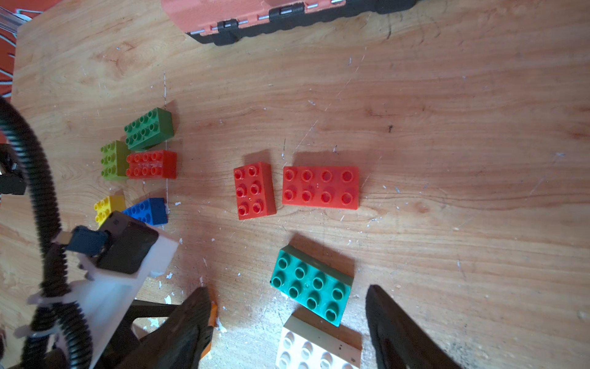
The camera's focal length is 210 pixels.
Treating the image as a 2D array with row 0 at the bottom, is the red bricks at <320, 188> in a higher-numbered row than the white brick at <315, 348>?
Options: no | yes
yes
Plotting raw top-origin pixel (x, y) centers on a standard y-up chart, which point sits nearer the chart's top, the dark green brick at <311, 286> or the white brick at <315, 348>?
Options: the dark green brick | the white brick
the white brick
